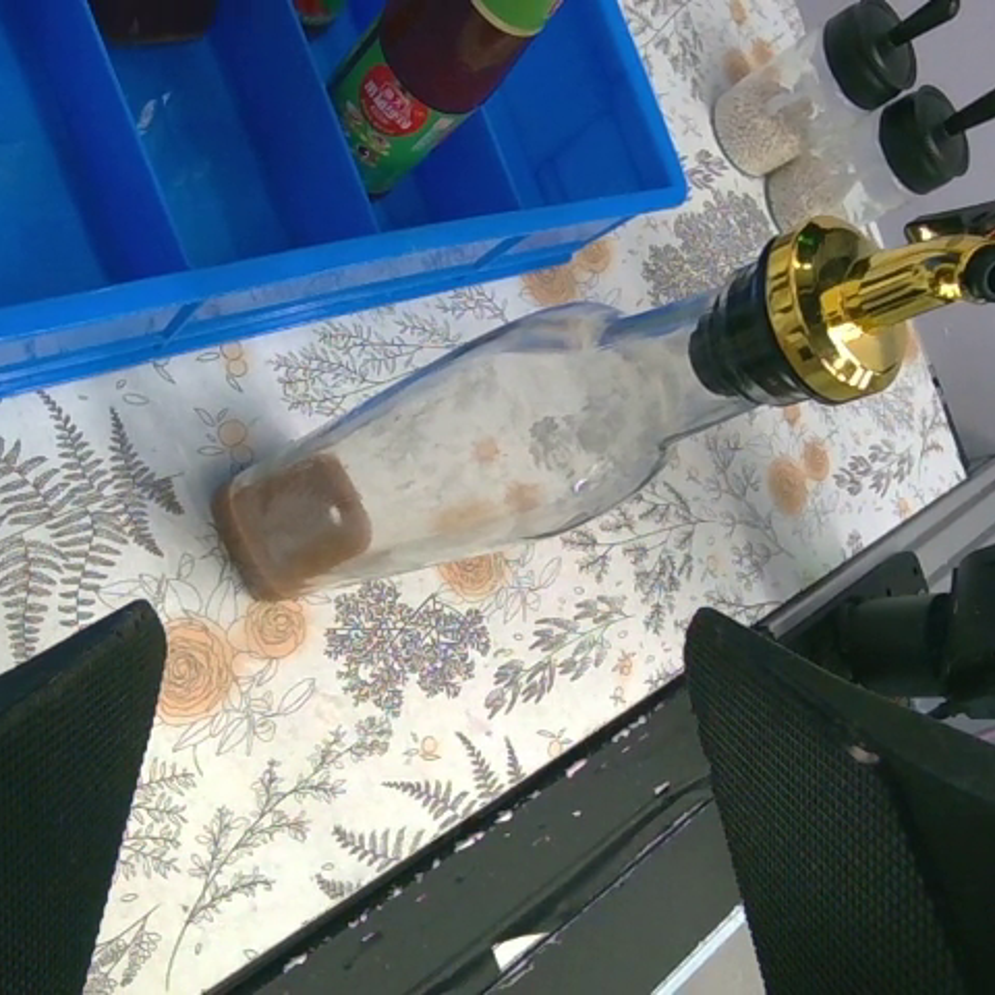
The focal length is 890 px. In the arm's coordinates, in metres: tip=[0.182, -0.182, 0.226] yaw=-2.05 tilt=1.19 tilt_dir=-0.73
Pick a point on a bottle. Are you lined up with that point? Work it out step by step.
Bottle: at (517, 436)
Where the gripper would land if lowered straight down: (113, 679)
Gap right in the picture ~ 0.047 m
Gap up in the picture ~ 0.050 m
Picture right, in the arm's axes = (cos(yaw), sin(yaw)) = (cos(-2.05), sin(-2.05)) = (-0.461, -0.887)
Picture up, in the arm's axes = (-sin(yaw), cos(yaw)) = (0.887, -0.461)
Move = gap right * picture right + gap up * picture up = 0.047 * (-0.461, -0.887) + 0.050 * (0.887, -0.461) = (0.023, -0.065) m
Target = tip + move = (0.182, -0.182) + (0.023, -0.065) = (0.205, -0.247) m
Distance to move = sqrt(0.023**2 + (-0.065)**2) = 0.069 m
Lined up (within 0.02 m)? 0.069 >= 0.02, so no
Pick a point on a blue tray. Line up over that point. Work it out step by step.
Blue tray: at (121, 208)
Where the gripper would land if lowered straight down: (113, 679)
Gap right in the picture ~ -0.021 m
Gap up in the picture ~ 0.171 m
Picture right, in the arm's axes = (cos(yaw), sin(yaw)) = (cos(-2.05), sin(-2.05)) = (-0.461, -0.887)
Picture up, in the arm's axes = (-sin(yaw), cos(yaw)) = (0.887, -0.461)
Move = gap right * picture right + gap up * picture up = -0.021 * (-0.461, -0.887) + 0.171 * (0.887, -0.461) = (0.161, -0.060) m
Target = tip + move = (0.182, -0.182) + (0.161, -0.060) = (0.343, -0.242) m
Distance to move = sqrt(0.161**2 + (-0.060)**2) = 0.172 m
Lined up before the move (within 0.02 m)? 0.172 >= 0.02, so no
